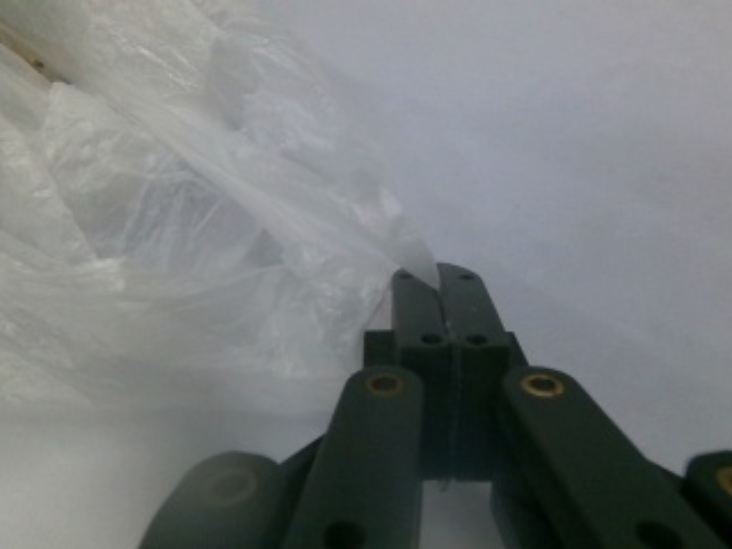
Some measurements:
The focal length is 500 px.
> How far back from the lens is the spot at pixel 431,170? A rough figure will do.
14 centimetres.
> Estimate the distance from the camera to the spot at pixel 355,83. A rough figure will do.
16 centimetres.
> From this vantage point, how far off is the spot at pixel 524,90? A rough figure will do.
15 centimetres.
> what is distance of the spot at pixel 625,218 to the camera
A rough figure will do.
13 centimetres.
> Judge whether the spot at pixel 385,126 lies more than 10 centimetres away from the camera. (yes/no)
Yes.
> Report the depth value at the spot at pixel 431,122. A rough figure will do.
15 centimetres.
